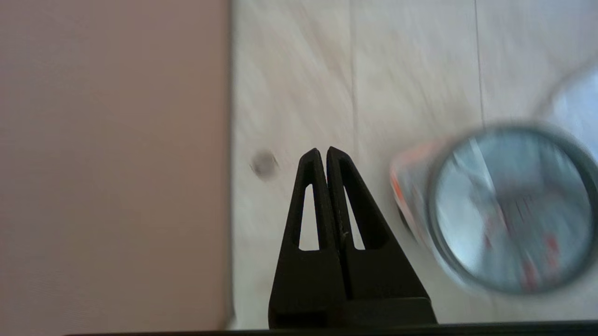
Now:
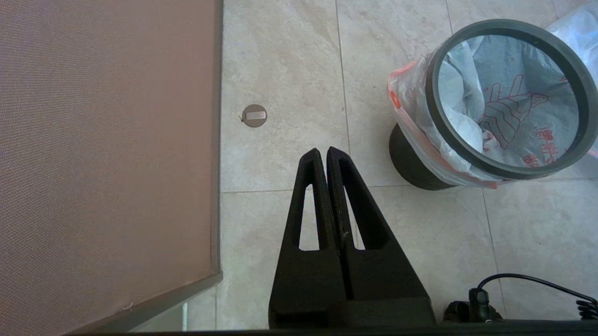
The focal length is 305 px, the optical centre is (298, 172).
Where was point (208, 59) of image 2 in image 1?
[217, 119]
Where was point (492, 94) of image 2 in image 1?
[502, 179]
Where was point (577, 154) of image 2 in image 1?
[574, 281]
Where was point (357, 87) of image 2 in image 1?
[369, 134]
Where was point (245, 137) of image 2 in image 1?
[256, 187]
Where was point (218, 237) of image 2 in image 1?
[232, 284]
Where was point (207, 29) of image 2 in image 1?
[216, 88]
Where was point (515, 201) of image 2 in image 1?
hidden
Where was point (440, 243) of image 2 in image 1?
[441, 300]
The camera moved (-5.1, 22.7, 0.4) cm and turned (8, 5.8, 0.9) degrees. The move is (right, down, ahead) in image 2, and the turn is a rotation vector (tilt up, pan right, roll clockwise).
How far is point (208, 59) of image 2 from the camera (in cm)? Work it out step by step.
Match in image 1: (217, 119)
Lens distortion: small
Without the rotation = (217, 119) rotated by (-8, -5.8, -0.9) degrees = (184, 163)
Parallax in y = 163 - 59 = 104 px
Pixels from centre = 163 - 172 = -9 px
Depth = (focal length * move down - pixels from centre * move ahead) / parallax = (305 * 22.7 - (-9) * 0.4) / 104 = (6923.5 - (-3.6)) / 104 = 6927.1 / 104 = 66.6 cm
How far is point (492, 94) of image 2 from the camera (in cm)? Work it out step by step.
Match in image 1: (502, 179)
Lens distortion: small
Without the rotation = (502, 179) rotated by (-8, -5.8, -0.9) degrees = (462, 218)
Parallax in y = 218 - 94 = 124 px
Pixels from centre = 218 - 172 = 46 px
Depth = (focal length * move down - pixels from centre * move ahead) / parallax = (305 * 22.7 - 46 * 0.4) / 124 = (6923.5 - 18.4) / 124 = 6905.1 / 124 = 55.7 cm
